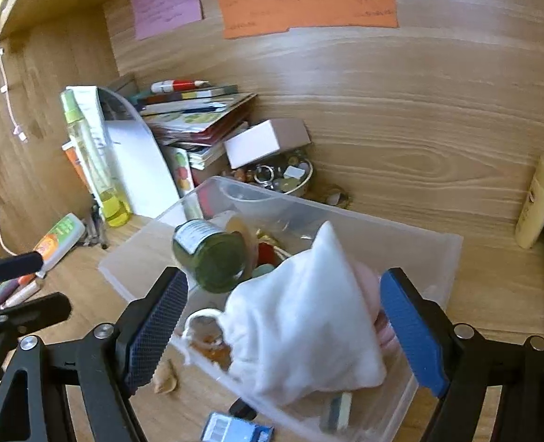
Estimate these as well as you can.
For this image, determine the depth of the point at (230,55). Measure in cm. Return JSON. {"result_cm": 32.3}
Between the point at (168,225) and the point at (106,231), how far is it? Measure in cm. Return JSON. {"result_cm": 19.5}
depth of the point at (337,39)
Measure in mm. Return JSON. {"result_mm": 253}
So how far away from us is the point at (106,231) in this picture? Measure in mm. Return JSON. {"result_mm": 400}
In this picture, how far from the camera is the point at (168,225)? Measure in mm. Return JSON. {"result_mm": 280}
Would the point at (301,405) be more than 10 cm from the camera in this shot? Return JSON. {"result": true}
